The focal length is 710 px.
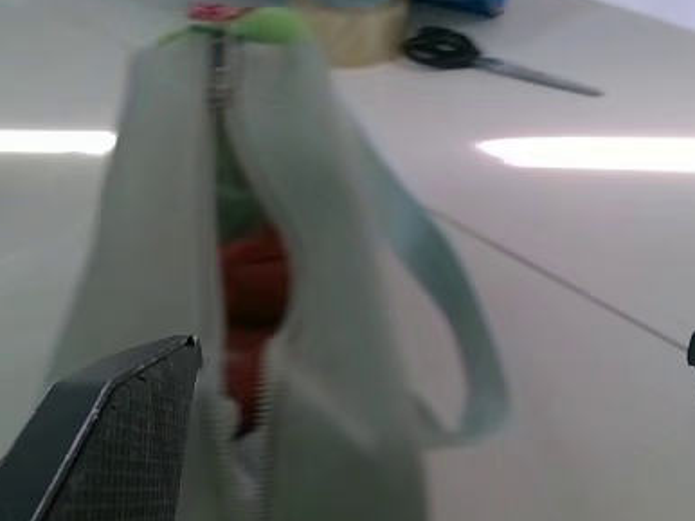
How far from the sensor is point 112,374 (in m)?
0.079

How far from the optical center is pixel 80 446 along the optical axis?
0.066 meters

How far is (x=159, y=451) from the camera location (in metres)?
0.083

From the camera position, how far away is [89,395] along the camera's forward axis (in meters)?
0.074

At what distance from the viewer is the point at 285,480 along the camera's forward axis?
0.410 feet

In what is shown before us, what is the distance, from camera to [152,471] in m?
0.080

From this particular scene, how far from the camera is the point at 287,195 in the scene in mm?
155
